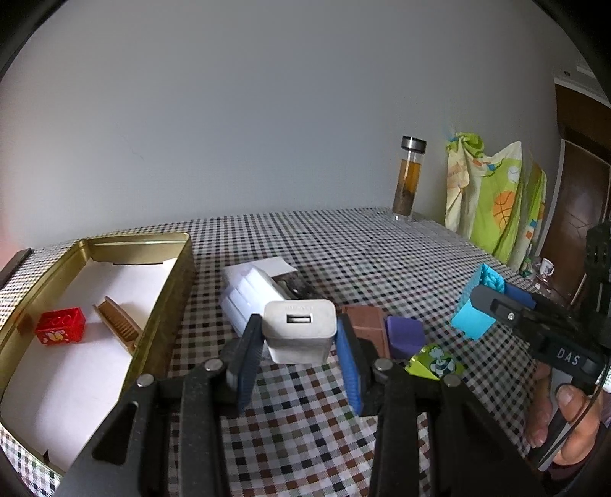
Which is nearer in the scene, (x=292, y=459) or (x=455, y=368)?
(x=292, y=459)

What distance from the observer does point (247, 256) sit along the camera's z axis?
1.068ft

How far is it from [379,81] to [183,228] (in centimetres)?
56.3

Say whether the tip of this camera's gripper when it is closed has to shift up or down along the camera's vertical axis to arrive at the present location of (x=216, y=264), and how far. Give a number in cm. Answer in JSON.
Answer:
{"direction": "up", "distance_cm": 3.0}

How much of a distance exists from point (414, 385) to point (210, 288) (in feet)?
0.779

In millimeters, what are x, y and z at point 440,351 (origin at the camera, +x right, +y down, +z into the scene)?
(116, 74, 156)

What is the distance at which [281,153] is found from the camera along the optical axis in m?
0.447

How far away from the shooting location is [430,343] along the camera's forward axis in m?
0.202

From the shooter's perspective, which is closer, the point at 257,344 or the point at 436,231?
the point at 257,344

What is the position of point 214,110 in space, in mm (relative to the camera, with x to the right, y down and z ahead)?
(-160, -284, 354)

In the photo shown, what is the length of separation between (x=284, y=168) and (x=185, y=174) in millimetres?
205

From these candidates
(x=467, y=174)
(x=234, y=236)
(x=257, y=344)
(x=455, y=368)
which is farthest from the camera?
(x=467, y=174)

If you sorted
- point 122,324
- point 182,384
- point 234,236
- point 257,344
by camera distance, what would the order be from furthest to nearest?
point 234,236, point 122,324, point 257,344, point 182,384

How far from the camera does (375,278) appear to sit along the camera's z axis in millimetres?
302

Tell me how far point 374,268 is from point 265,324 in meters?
0.247

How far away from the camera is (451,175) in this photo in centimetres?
59.3

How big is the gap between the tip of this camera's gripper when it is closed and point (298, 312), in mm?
18

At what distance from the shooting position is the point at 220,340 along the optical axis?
19.2cm

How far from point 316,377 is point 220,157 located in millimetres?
414

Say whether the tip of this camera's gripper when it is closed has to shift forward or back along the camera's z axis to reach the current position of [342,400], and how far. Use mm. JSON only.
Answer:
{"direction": "forward", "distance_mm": 20}

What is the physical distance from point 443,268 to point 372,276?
0.505 ft

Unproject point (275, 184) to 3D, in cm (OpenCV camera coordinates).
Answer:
(-5.0, -16.3, 47.6)

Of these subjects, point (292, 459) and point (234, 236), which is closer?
point (292, 459)

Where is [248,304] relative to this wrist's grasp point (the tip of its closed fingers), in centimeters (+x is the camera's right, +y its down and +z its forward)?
(-4.3, 0.3, 6.2)

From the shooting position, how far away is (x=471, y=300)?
13.4 centimetres

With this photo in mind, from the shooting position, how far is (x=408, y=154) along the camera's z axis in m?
0.469

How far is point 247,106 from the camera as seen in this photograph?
37.3 cm
